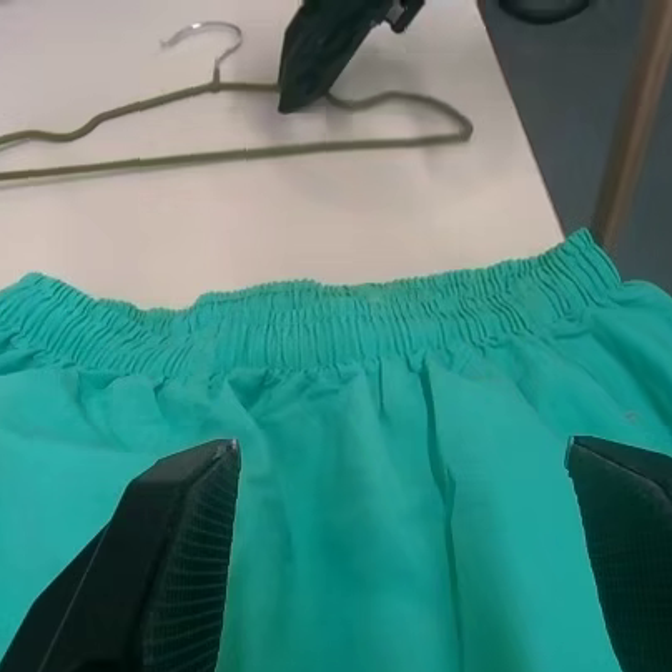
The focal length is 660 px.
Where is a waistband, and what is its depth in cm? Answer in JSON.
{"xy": [295, 325], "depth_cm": 23.1}
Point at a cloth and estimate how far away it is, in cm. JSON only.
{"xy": [413, 649], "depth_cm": 15.7}
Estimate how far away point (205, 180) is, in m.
0.324
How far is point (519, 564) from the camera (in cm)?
16.0
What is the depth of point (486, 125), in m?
0.330
